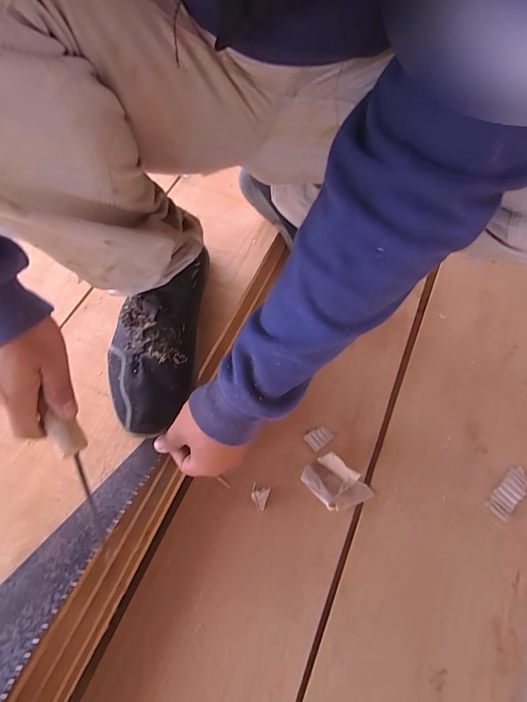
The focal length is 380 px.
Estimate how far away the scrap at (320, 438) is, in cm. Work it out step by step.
Edge pixels: (309, 448), (330, 430)
Physical size ≈ 3.3 cm
Apparent size = √((330 − 309)² + (448 − 430)²) = 28 px
Distance = focal length × physical size / apparent size = 380 × 3.3 / 28 = 44.8 cm
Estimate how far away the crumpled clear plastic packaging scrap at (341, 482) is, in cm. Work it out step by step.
Edge pixels: (313, 461), (357, 505)
Physical size ≈ 7.1 cm
Apparent size = √((357 − 313)² + (505 − 461)²) = 62 px
Distance = focal length × physical size / apparent size = 380 × 7.1 / 62 = 43.5 cm
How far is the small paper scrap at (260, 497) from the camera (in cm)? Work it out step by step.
Edge pixels: (265, 486), (258, 509)
Physical size ≈ 2.8 cm
Apparent size = √((265 − 258)² + (509 − 486)²) = 24 px
Distance = focal length × physical size / apparent size = 380 × 2.8 / 24 = 44.3 cm
